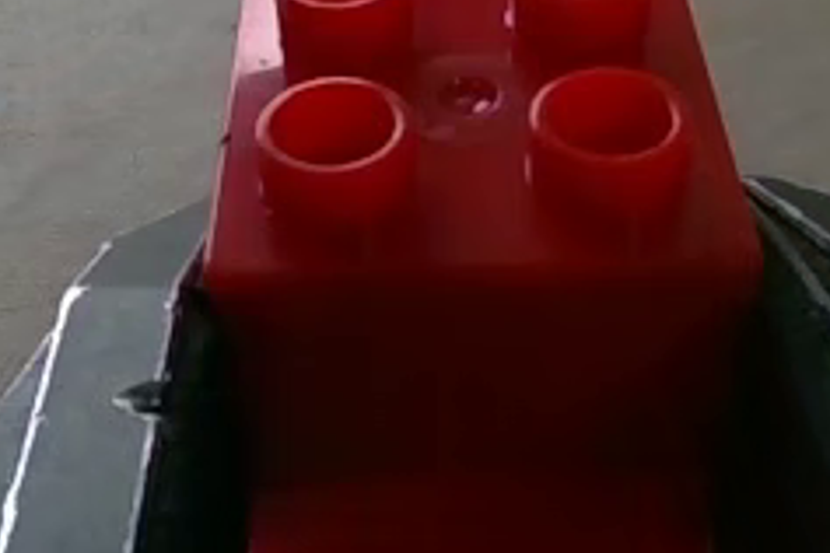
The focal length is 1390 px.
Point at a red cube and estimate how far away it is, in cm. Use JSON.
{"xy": [485, 267], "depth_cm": 7.4}
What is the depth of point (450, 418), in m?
0.080
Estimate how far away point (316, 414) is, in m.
0.080
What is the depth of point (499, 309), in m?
0.075
